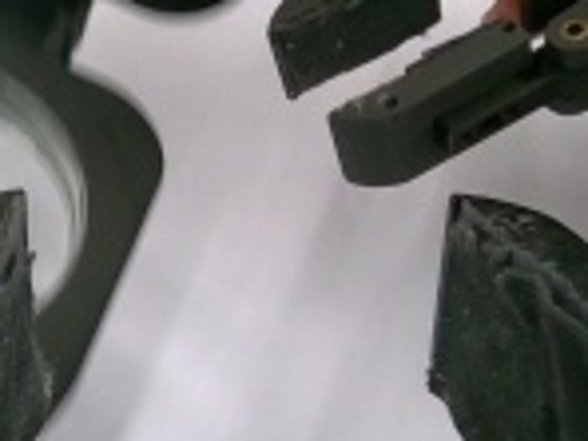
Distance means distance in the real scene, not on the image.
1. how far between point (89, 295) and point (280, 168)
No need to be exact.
Approximately 15 cm.
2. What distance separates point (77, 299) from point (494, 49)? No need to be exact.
Approximately 9 cm.
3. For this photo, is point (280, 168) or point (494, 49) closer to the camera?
Point (494, 49).
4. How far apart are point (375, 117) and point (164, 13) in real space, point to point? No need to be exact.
Approximately 4 cm.
